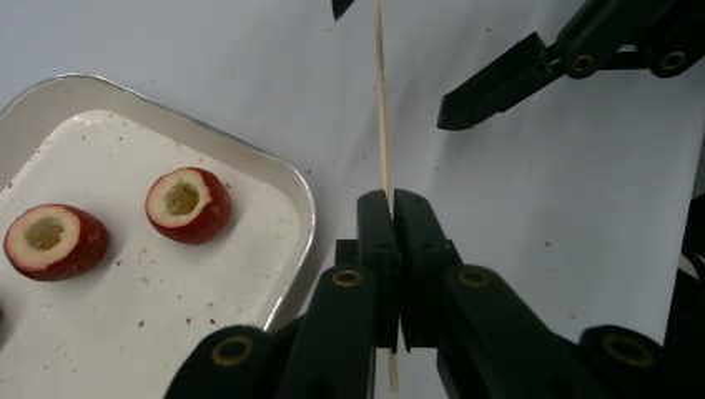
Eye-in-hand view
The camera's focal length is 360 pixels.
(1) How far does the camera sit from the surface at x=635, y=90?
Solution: Approx. 17.5 centimetres.
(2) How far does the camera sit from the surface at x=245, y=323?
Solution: Approx. 14.3 centimetres.
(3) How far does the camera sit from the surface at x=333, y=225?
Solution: Approx. 15.8 centimetres.
